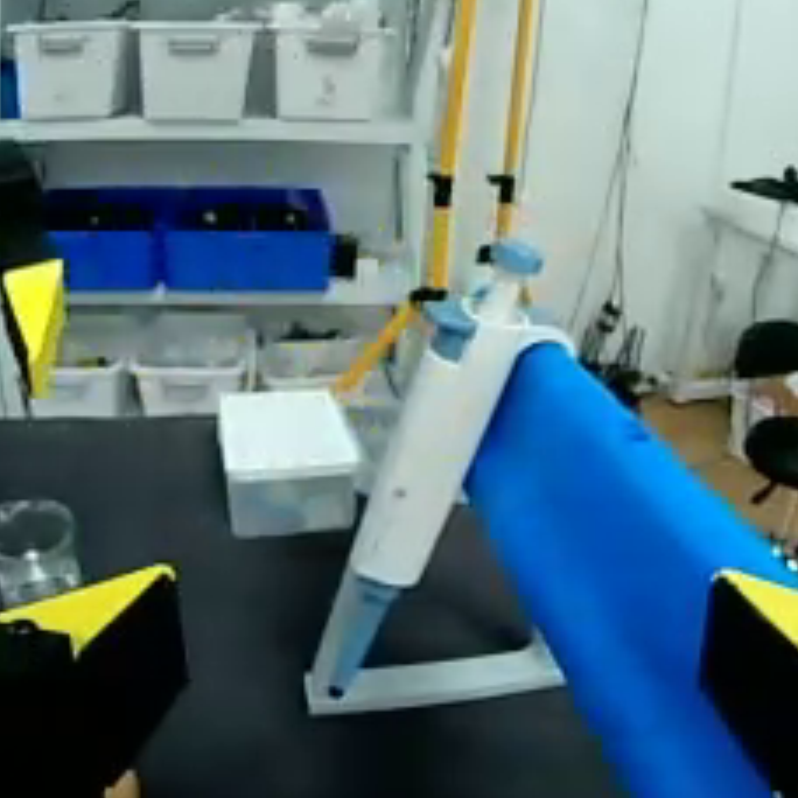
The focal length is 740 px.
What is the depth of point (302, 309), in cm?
228.3
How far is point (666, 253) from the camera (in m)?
2.751
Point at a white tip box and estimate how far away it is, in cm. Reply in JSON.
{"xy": [288, 456], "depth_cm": 55.6}
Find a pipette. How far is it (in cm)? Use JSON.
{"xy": [439, 428], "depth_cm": 26.1}
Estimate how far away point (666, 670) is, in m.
0.154
